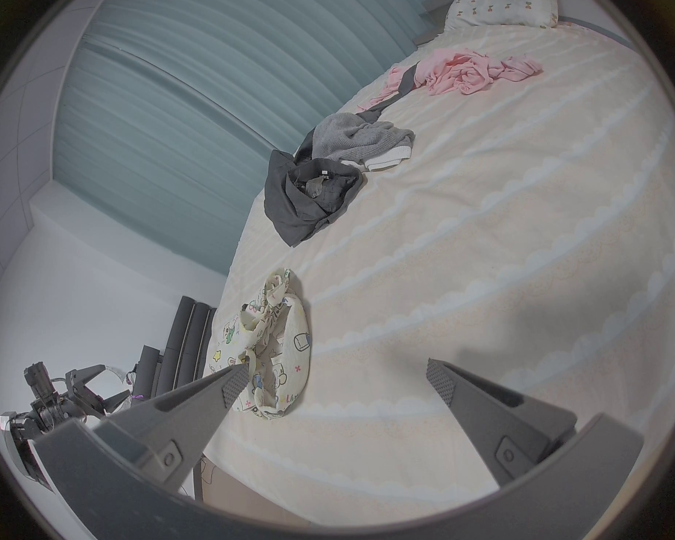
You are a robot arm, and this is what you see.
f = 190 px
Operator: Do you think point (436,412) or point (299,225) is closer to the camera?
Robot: Point (436,412)
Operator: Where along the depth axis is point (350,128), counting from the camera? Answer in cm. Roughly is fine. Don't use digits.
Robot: Thirty-three centimetres
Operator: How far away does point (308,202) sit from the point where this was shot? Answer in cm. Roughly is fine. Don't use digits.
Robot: Thirty-three centimetres
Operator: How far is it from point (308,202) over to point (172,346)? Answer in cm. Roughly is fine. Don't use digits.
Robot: Two hundred two centimetres
